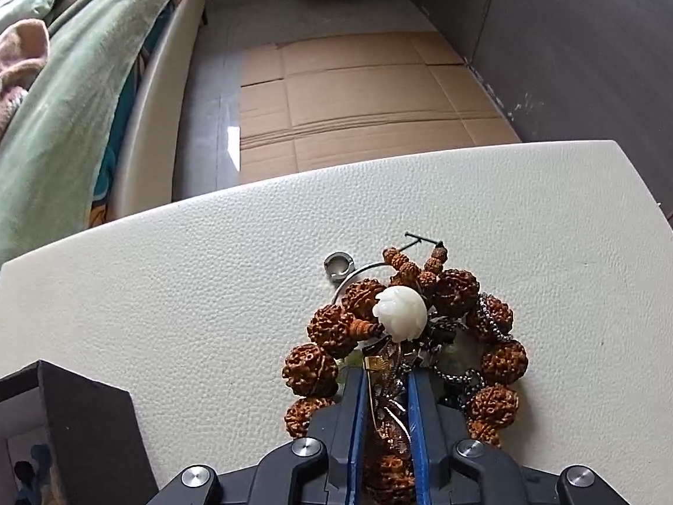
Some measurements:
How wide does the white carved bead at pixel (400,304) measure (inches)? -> 0.6 inches
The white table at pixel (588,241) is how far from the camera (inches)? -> 6.7 inches
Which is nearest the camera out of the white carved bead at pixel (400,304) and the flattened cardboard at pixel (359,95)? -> the white carved bead
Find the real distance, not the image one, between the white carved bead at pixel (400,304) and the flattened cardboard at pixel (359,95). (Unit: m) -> 0.876 metres
